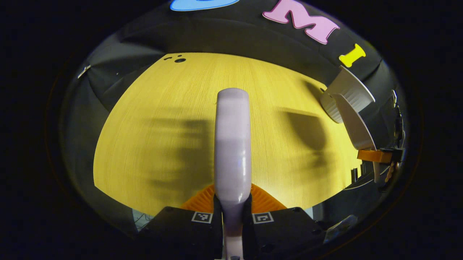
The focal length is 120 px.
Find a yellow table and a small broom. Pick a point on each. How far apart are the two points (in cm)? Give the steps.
Yellow table: pixel (152, 119), depth ≈ 23.9 cm
Small broom: pixel (232, 141), depth ≈ 11.1 cm
Gap across the image ≈ 20.4 cm
Depth gap = 23.9 - 11.1 = 12.8 cm
Distance = √(gap across the image² + depth gap²) = √(20.4² + 12.8²) = 24.1 cm
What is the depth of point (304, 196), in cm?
20.2
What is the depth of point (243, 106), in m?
0.123
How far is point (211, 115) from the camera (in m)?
0.275
